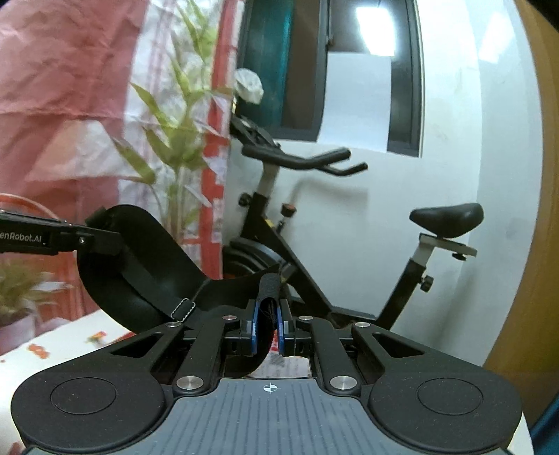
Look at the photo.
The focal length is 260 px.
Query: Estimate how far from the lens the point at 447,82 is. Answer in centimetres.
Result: about 71.8 centimetres
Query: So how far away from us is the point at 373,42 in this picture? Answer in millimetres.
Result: about 934 millimetres
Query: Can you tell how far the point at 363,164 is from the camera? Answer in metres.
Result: about 0.902 metres
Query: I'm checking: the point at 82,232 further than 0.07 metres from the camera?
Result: yes
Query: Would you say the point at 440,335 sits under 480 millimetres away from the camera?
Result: no
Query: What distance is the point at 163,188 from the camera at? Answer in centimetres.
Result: about 63.0 centimetres
